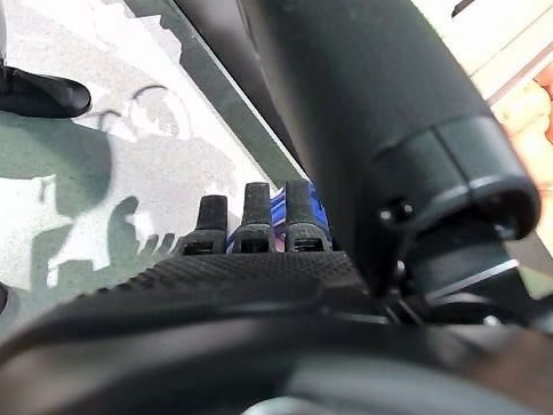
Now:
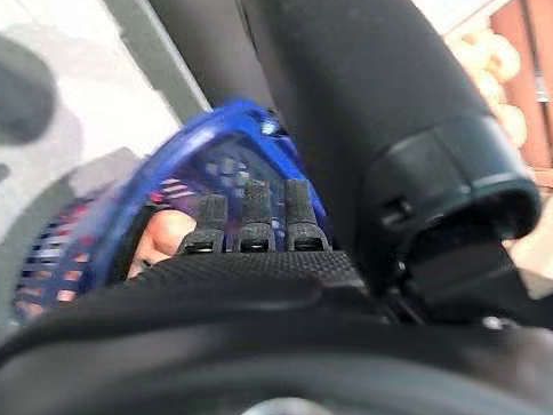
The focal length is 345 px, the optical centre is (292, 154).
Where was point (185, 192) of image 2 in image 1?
hidden
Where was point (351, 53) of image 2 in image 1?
on the gripper
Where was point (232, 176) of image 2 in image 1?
hidden
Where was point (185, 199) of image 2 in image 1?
hidden
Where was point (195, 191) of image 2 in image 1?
hidden
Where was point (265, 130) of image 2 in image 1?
hidden
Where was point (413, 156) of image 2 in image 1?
on the gripper
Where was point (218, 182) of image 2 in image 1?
hidden
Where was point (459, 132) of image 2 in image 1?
on the gripper
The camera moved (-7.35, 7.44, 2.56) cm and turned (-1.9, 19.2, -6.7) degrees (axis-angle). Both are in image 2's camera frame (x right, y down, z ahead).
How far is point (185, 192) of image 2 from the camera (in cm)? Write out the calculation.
Match in image 1: hidden, so can't triangulate
Depth by eye ≈ 47.0 cm
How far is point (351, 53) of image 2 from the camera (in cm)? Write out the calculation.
Match in image 1: it moves with the camera, so can't triangulate
Depth by eye ≈ 6.6 cm
